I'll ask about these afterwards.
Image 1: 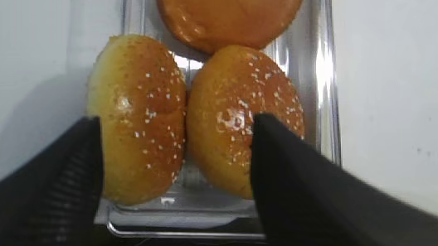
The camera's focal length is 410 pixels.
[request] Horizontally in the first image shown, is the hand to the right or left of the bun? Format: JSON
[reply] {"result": "right"}
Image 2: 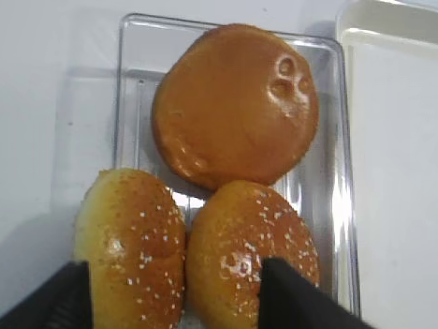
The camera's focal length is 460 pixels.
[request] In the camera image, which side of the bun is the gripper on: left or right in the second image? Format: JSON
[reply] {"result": "right"}
